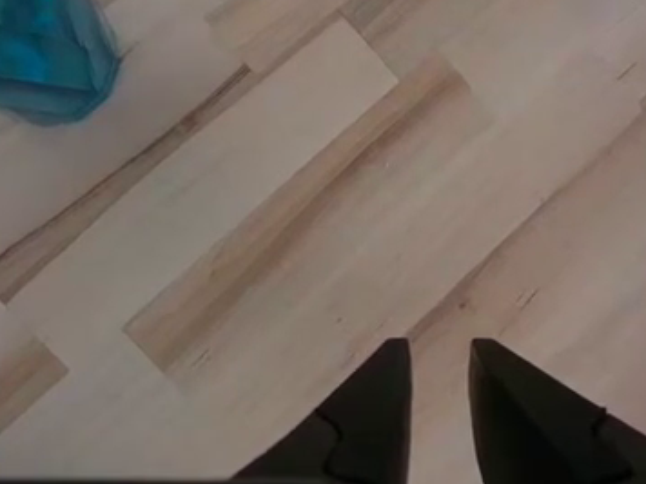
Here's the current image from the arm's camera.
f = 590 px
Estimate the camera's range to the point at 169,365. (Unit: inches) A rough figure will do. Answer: It's roughly 11 in from the lens.
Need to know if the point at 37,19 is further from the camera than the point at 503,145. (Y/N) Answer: N
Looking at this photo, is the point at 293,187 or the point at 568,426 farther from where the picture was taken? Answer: The point at 293,187 is the farther one.
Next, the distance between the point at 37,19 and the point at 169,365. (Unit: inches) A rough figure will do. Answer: Estimated: 6 in.
